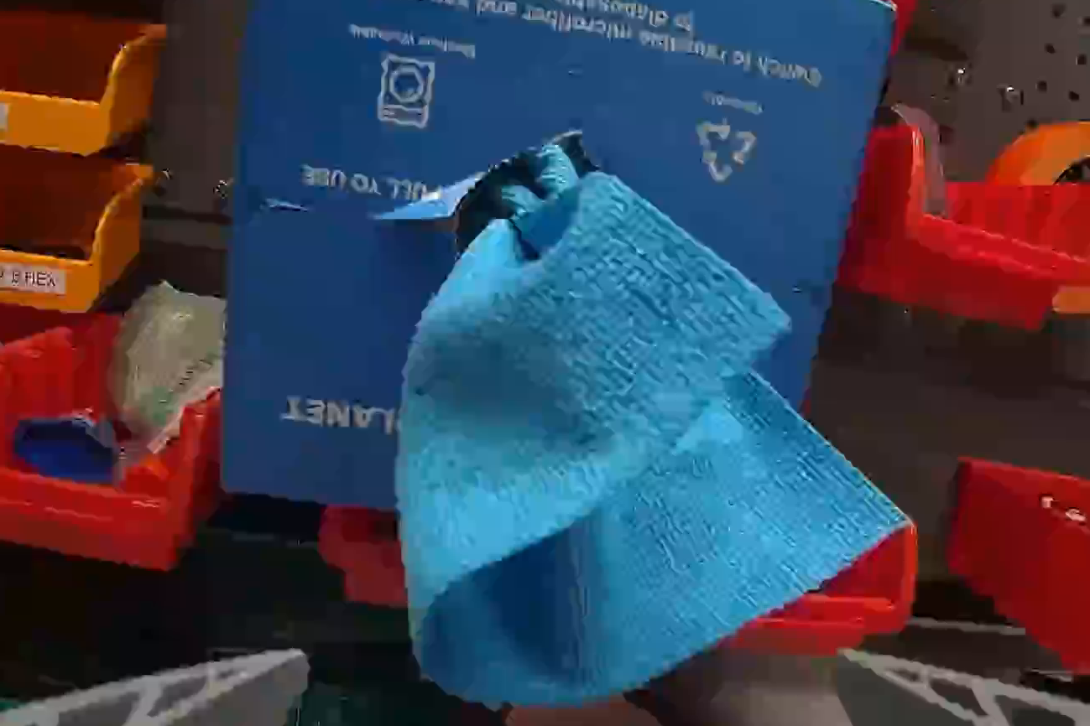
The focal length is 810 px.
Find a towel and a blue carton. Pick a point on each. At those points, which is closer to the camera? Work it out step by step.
Towel: at (557, 431), depth ~ 15.7 cm
Blue carton: at (430, 33), depth ~ 21.7 cm
Compare the depths: 15.7 < 21.7
Answer: towel
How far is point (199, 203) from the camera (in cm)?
44.9
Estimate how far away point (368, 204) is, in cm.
23.0
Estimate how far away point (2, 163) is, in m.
0.41
